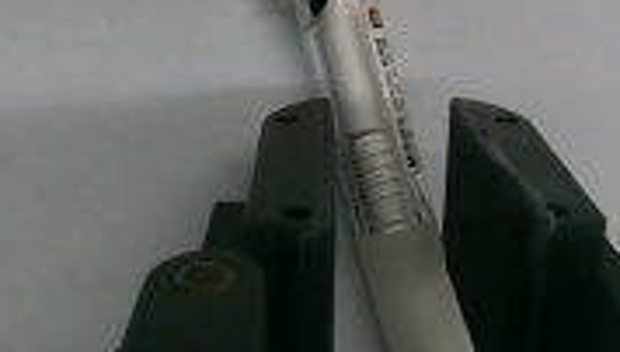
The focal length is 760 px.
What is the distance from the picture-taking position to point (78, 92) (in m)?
0.104

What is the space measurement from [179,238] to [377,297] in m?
0.029

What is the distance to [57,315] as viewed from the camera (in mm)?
102

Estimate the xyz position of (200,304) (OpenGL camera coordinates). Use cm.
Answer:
(-0.9, -1.1, -6.7)

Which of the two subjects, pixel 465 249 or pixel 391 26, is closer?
pixel 465 249

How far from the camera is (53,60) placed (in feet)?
0.340

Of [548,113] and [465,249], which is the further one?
[548,113]

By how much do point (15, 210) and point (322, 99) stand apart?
4.4cm

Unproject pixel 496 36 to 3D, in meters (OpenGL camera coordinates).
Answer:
(0.030, 0.022, -0.120)

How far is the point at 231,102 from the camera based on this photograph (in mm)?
109

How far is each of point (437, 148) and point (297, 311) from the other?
2.07 inches

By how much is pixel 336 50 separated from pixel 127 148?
0.032 metres

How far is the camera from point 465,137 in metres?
0.094

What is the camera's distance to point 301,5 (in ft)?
0.356

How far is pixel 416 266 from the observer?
0.335 feet

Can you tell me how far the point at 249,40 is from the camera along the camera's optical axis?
11.0cm

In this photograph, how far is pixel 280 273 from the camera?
0.235ft

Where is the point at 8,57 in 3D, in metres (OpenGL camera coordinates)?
(-0.040, 0.016, -0.102)

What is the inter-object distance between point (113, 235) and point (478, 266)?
0.162 feet

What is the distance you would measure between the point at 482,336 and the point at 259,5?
0.186ft
